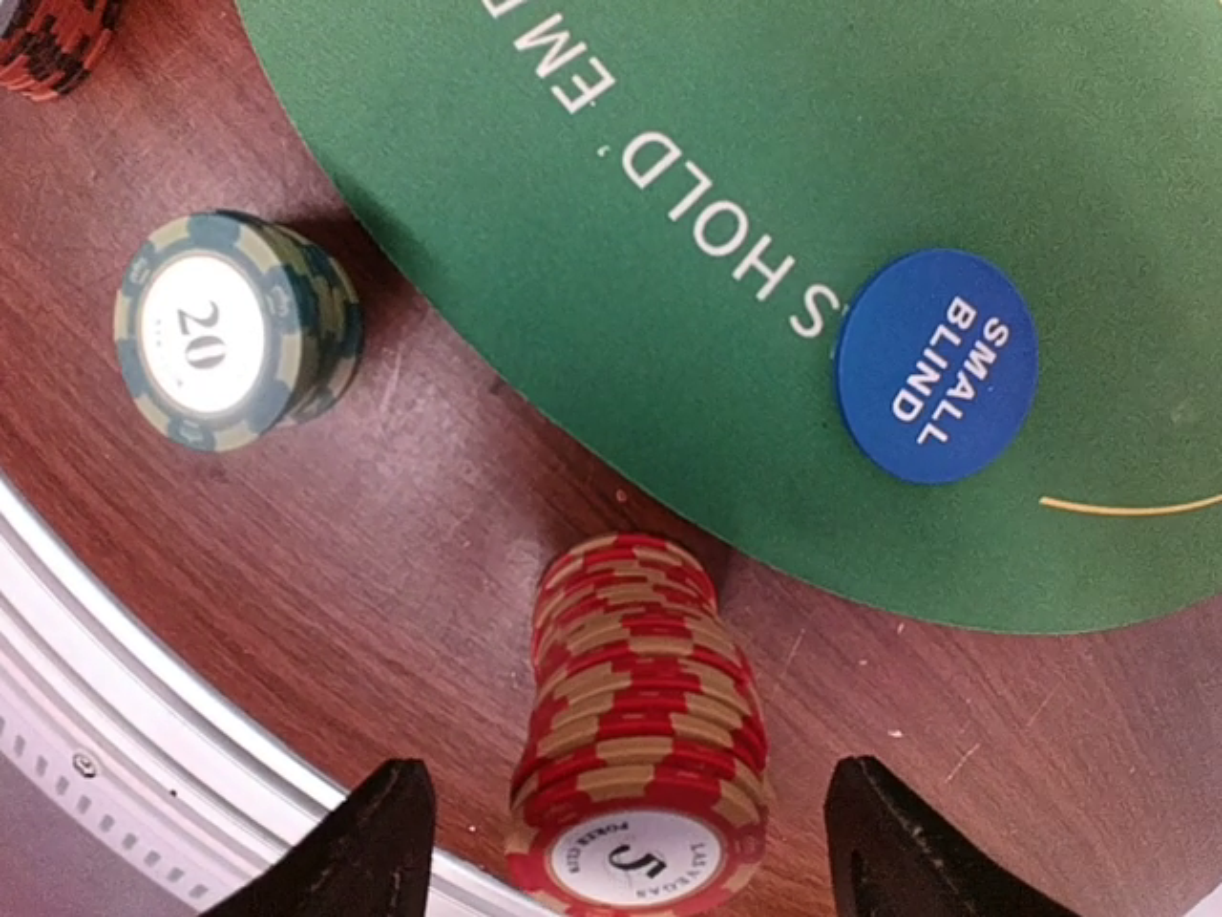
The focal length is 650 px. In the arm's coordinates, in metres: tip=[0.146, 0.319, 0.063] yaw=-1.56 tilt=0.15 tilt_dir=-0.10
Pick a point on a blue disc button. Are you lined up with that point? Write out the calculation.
Blue disc button: pixel (940, 348)
Spot straight below the gripper: (630, 801)
Offset right in the picture ≈ 0.064 m
Offset up in the picture ≈ 0.065 m
Picture right, in the arm's axes = (cos(yaw), sin(yaw)) = (cos(-1.56), sin(-1.56)) = (0.011, -1.000)
Picture up, in the arm's axes = (-sin(yaw), cos(yaw)) = (1.000, 0.011)
Move = offset right · picture right + offset up · picture up = 0.064 · (0.011, -1.000) + 0.065 · (1.000, 0.011) = (0.066, -0.063) m
New position = tip + move = (0.146, 0.319) + (0.066, -0.063) = (0.212, 0.256) m
Distance to move = √(0.066² + (-0.063)²) = 0.091 m
Lined up (within 0.02 m)? 0.091 ≥ 0.02, so no
